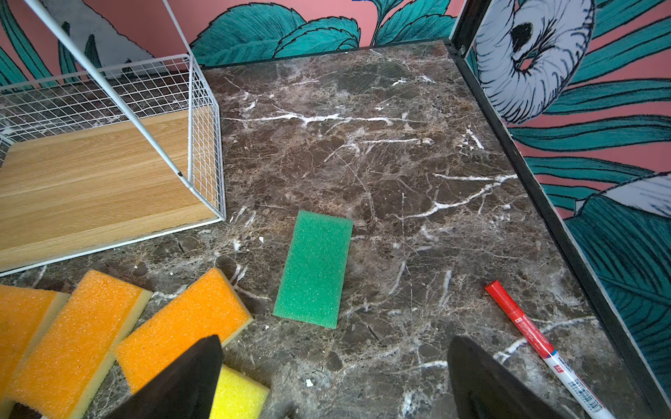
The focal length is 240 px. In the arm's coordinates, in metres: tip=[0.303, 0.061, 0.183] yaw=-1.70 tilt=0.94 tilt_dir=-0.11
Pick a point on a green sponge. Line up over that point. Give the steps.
Green sponge: at (314, 268)
Where the gripper would land: (335, 348)
Offset right in the picture ≈ -0.023 m
Offset up in the picture ≈ 0.075 m
Picture right, in the arm's axes = (cos(yaw), sin(yaw)) = (cos(-1.70), sin(-1.70)) = (-0.129, -0.992)
Picture up, in the arm's axes = (-sin(yaw), cos(yaw)) = (0.992, -0.129)
Move = offset right · picture right + offset up · picture up = -0.023 · (-0.129, -0.992) + 0.075 · (0.992, -0.129) = (0.077, 0.013) m
Target = tip + move = (0.303, 0.061) + (0.077, 0.013) = (0.380, 0.074) m
Length of the move = √(0.077² + 0.013²) = 0.078 m
Lined up already (within 0.02 m)? 0.078 ≥ 0.02, so no
